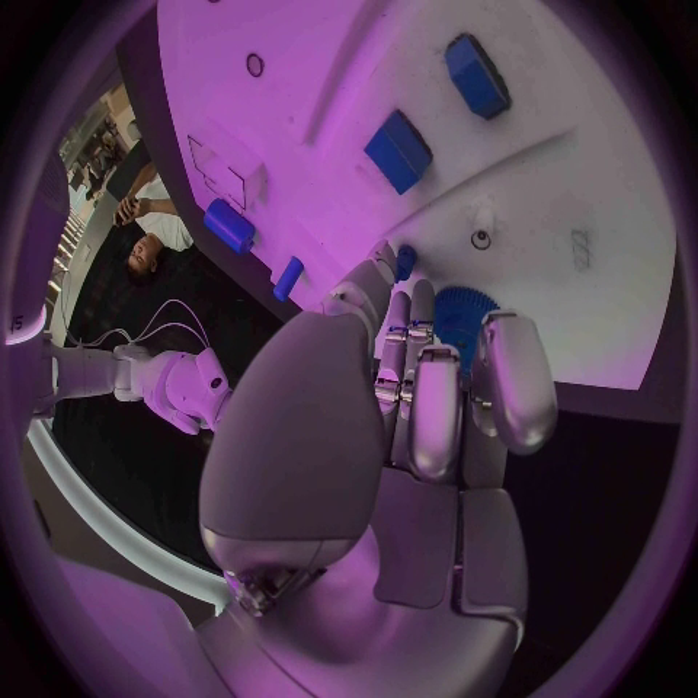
The surface at column 436, row 263 lies at roughly 5 inches from the camera.
The direct distance between the surface at column 514, row 221 and the surface at column 351, row 154 works out to 3 inches.
distance from the surface at column 482, row 191 to the surface at column 223, row 322 is roughly 49 inches
Measured in 3D, the distance from the surface at column 207, row 204 to the surface at column 436, row 263 is 12 inches.
Between the surface at column 351, row 154 and the surface at column 450, row 261, the one lying at greater depth is the surface at column 450, row 261.
Given the surface at column 207, row 204 and the surface at column 514, row 221, the farther one from the lens is the surface at column 207, row 204.
